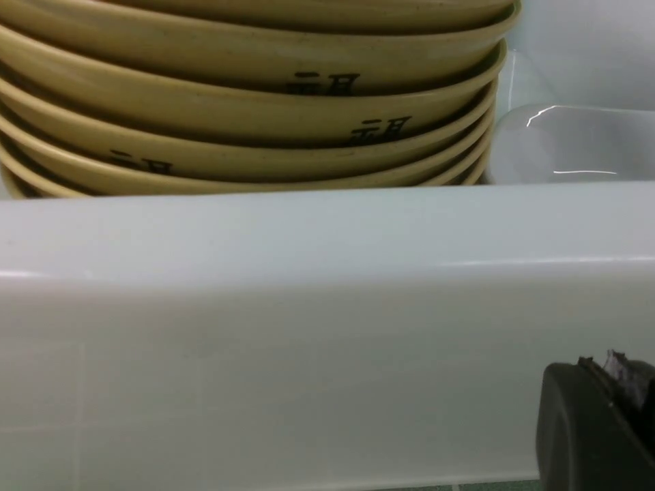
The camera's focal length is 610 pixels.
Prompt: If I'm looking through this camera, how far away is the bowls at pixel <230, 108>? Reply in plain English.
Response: It's 170 mm away.

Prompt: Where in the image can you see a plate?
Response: <619, 147>

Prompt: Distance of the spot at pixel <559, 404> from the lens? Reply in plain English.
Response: 106 mm, roughly.

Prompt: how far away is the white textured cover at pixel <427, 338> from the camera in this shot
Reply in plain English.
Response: I can't see the white textured cover here.

